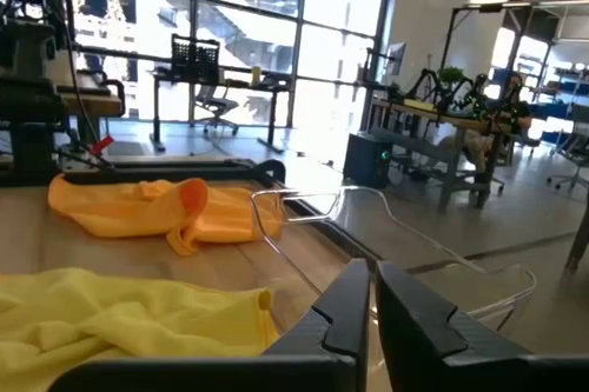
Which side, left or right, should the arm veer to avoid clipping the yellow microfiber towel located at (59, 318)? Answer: Right.
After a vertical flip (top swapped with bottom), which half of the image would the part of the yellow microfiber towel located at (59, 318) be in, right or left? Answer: Left.
